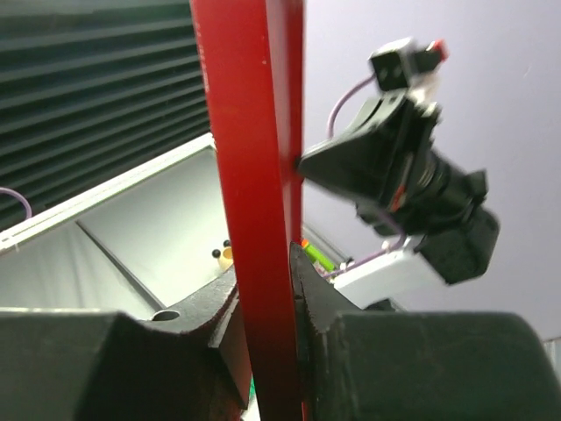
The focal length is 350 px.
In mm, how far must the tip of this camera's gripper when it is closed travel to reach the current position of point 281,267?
73

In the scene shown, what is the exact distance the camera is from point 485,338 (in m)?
0.032

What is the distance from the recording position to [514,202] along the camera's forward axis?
62.8 centimetres

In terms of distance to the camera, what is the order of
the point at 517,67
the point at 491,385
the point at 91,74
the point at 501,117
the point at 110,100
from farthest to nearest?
1. the point at 110,100
2. the point at 91,74
3. the point at 501,117
4. the point at 517,67
5. the point at 491,385

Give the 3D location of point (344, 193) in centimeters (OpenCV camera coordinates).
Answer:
(4.8, -1.3, 28.5)

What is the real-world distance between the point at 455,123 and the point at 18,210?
2.781 m

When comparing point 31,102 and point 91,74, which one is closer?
point 31,102

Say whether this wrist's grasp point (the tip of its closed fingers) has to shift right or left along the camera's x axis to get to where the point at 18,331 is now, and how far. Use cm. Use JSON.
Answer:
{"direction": "left", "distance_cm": 2.1}

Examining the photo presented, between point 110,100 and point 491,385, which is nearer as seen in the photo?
point 491,385

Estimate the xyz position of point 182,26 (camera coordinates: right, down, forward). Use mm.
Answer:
(-781, -1362, 2558)

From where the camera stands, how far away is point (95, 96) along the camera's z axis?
7.475 ft

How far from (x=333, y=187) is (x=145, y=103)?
2.669m

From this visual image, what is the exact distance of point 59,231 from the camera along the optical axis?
262.8cm

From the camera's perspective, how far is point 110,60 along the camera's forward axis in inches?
87.66

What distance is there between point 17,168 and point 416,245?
101.54 inches

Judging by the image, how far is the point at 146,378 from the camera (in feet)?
0.151

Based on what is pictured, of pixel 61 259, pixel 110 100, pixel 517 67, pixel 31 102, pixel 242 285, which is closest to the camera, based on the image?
pixel 242 285

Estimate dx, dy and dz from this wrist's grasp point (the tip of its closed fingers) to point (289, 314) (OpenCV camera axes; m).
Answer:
(0.006, 0.007, -0.067)

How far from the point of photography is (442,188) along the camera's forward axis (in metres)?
0.338

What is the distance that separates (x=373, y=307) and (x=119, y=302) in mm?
2437

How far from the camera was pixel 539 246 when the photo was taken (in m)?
0.640

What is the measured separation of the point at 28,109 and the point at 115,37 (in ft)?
2.245

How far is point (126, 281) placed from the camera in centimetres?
257.7

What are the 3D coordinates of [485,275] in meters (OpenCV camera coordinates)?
(0.423, 0.143, 0.730)

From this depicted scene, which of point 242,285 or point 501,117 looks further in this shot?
point 501,117

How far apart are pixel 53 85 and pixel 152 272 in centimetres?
143.1

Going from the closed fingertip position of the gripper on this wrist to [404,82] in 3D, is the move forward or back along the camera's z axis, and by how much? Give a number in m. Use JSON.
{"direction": "forward", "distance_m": 0.177}
